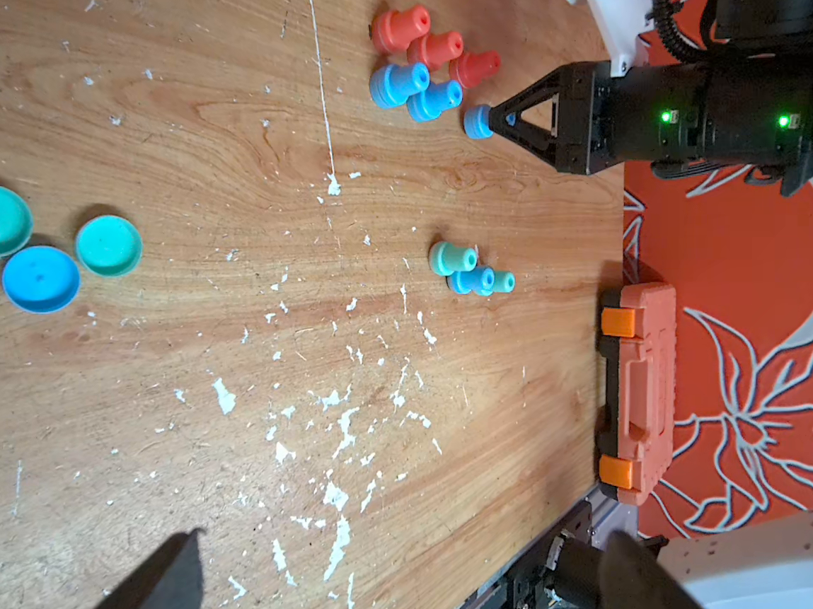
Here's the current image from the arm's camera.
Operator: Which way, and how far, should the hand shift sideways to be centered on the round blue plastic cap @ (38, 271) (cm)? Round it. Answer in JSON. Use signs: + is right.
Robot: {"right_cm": -15}
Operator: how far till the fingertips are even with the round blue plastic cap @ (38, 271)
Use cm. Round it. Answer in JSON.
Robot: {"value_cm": 12}
